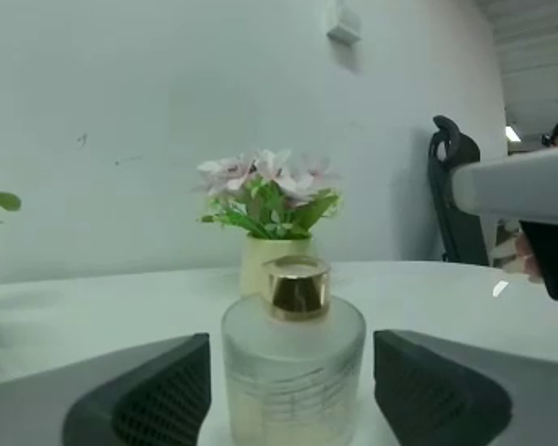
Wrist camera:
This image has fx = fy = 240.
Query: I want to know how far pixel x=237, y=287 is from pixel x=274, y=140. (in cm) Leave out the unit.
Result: 28.6
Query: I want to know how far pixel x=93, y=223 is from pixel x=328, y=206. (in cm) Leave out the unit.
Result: 34.1
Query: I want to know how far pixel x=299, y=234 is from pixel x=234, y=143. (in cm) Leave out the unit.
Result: 23.7
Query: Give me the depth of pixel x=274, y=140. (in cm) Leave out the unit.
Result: 45.9
